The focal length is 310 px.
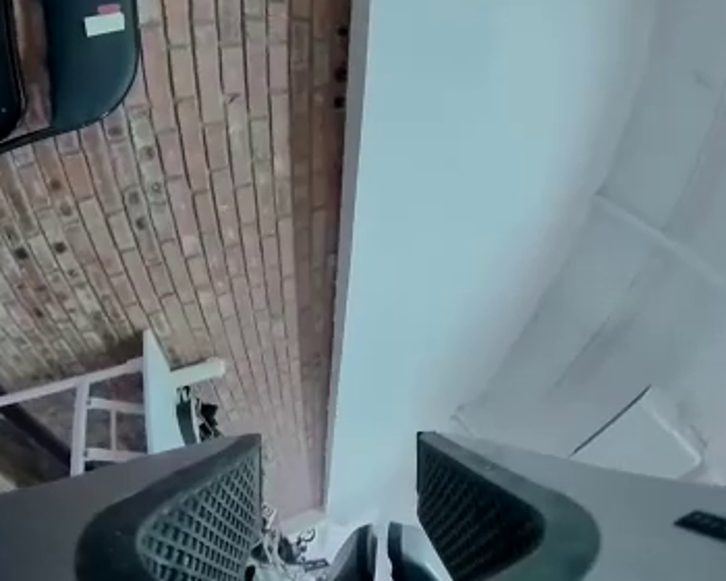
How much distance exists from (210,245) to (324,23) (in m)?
0.656

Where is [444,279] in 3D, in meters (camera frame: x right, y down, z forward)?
(0.337, -0.046, 1.270)

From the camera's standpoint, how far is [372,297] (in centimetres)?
110.9

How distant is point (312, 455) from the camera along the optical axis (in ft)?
7.087

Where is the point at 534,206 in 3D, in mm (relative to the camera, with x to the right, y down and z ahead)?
(762, -368, 1283)

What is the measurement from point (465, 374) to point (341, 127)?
193.7 centimetres

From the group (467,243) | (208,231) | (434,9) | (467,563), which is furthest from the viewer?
(467,243)

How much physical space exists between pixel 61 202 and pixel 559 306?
2542mm

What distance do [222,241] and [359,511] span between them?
3.914m

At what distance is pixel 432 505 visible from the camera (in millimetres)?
87

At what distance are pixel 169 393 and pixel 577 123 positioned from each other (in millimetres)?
1856

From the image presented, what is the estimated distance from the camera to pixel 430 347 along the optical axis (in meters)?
1.606

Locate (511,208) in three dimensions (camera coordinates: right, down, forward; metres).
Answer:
(0.611, -0.333, 1.208)

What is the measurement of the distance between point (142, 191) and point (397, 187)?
0.670 meters

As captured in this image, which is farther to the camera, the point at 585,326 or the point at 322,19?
the point at 585,326

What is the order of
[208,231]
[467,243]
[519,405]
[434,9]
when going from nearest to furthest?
[434,9] < [208,231] < [467,243] < [519,405]

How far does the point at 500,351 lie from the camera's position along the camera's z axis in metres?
2.312

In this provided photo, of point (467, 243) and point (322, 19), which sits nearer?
point (322, 19)

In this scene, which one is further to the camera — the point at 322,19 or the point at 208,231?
the point at 208,231

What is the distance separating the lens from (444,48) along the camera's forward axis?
0.649m

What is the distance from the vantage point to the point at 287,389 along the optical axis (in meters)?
1.452

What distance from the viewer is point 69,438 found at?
931 mm

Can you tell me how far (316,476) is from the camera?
254.1 centimetres
